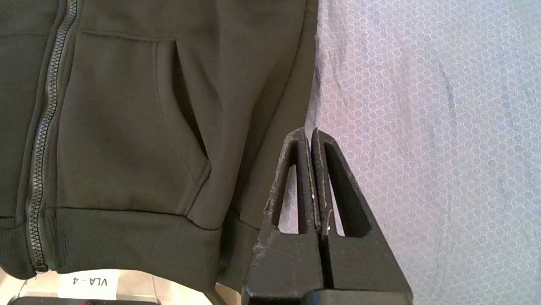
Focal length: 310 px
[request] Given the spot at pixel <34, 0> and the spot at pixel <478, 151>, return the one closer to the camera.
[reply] spot at pixel <478, 151>
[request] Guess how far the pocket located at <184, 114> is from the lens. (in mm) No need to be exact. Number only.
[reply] 271
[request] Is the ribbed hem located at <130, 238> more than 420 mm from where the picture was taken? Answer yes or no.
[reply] no
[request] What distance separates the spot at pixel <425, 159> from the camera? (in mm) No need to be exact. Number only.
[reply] 260
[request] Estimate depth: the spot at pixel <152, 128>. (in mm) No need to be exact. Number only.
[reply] 271
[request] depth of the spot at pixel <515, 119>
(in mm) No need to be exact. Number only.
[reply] 261
